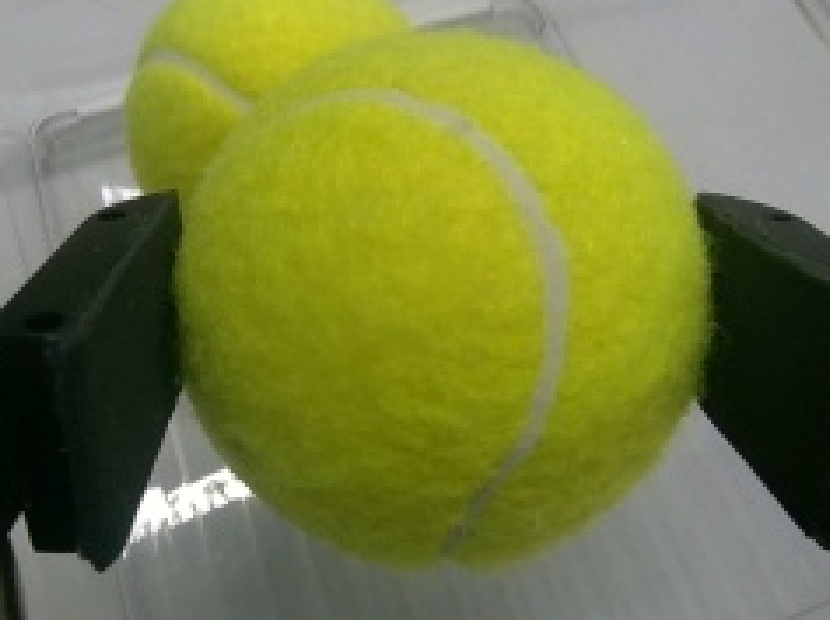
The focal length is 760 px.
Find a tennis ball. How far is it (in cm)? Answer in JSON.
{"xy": [443, 274], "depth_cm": 8.0}
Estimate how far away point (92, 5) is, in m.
0.222
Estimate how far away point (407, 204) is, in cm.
8.1
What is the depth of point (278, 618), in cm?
15.8
